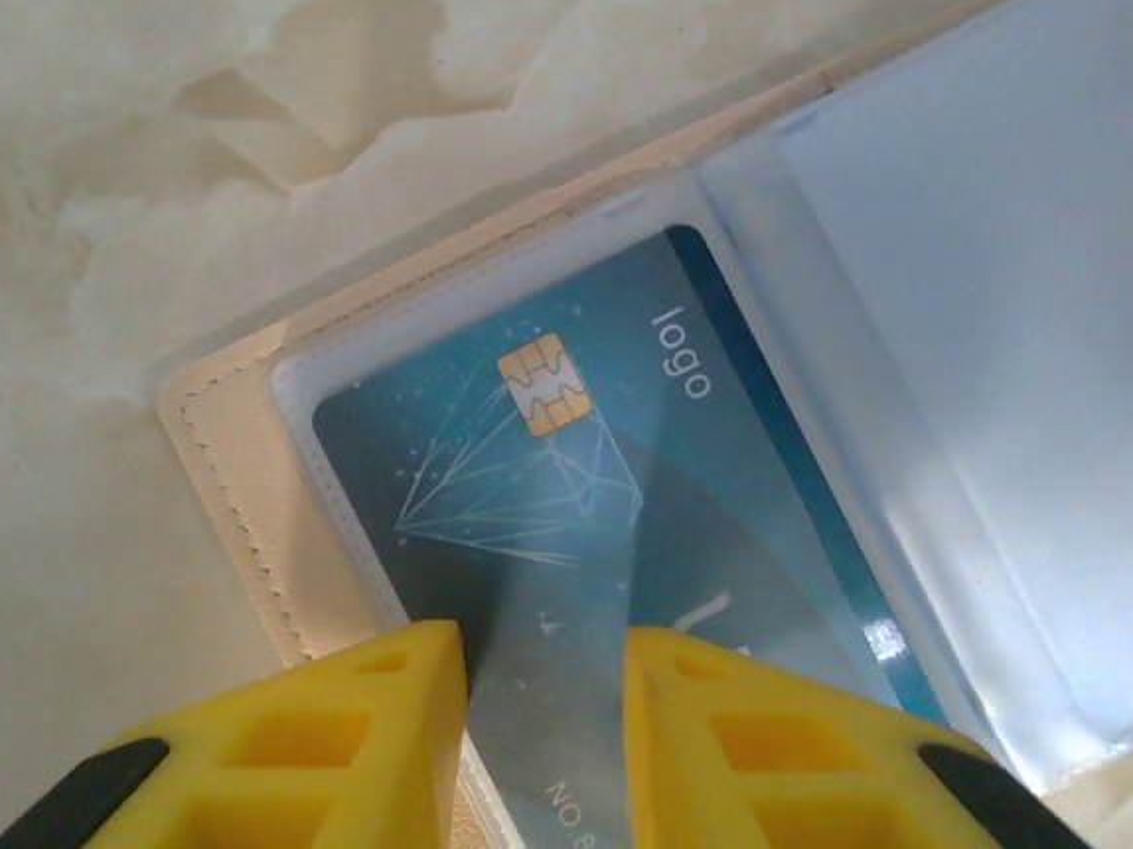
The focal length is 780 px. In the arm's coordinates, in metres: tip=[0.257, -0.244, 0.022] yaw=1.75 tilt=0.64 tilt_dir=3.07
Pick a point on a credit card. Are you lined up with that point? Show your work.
Credit card: at (569, 474)
Where the gripper would land, going straight down: (540, 663)
Error right in the picture: about 0.003 m
Error up in the picture: about 0.023 m
Picture right, in the arm's axes = (cos(yaw), sin(yaw)) = (cos(1.75), sin(1.75)) = (-0.178, 0.984)
Picture up, in the arm's axes = (-sin(yaw), cos(yaw)) = (-0.984, -0.178)
Move = error right * picture right + error up * picture up = 0.003 * (-0.178, 0.984) + 0.023 * (-0.984, -0.178) = (-0.023, -0.001) m
New position = tip + move = (0.257, -0.244) + (-0.023, -0.001) = (0.234, -0.245) m
Length of the move = sqrt((-0.023)^2 + (-0.001)^2) = 0.023 m
Lined up (within 0.02 m)? 0.023 >= 0.02, so no
